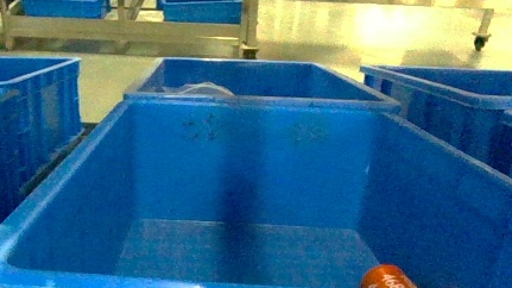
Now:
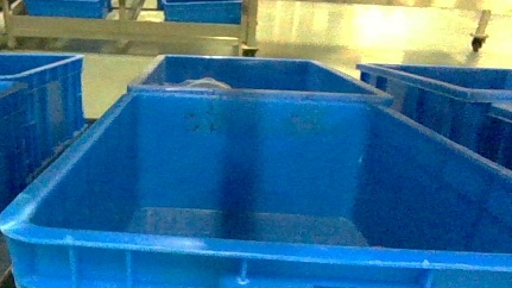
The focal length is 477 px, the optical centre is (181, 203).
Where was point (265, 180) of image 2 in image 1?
[267, 190]
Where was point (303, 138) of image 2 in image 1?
[307, 147]
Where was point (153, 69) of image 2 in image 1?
[151, 74]
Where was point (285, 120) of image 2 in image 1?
[288, 129]
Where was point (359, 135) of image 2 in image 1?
[365, 143]
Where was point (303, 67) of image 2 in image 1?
[306, 70]
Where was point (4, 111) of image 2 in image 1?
out of view
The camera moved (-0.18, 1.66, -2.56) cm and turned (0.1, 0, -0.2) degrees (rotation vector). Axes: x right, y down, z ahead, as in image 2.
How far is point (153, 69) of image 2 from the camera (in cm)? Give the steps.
Match in image 1: (151, 74)
Lens distortion: small
Without the rotation = (151, 74) rotated by (-0.1, 0, 0.2) degrees = (151, 75)
Shift in y = 75 − 69 = 6 px, too small to triangulate
Depth by eye ≈ 82.1 cm
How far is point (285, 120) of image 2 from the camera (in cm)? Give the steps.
Match in image 1: (288, 129)
Lens distortion: small
Without the rotation = (288, 129) rotated by (-0.1, 0, 0.2) degrees = (288, 130)
Shift in y = 130 − 120 = 10 px
Pixels from centre = 130 − 203 = -73 px
Depth = (focal length × move down − pixels from centre × move ahead) ÷ shift = (477 × 1.66 − (-73) × (-2.56)) ÷ 10 = (791.82 − 186.88) ÷ 10 = 604.94 ÷ 10 = 60.5 cm
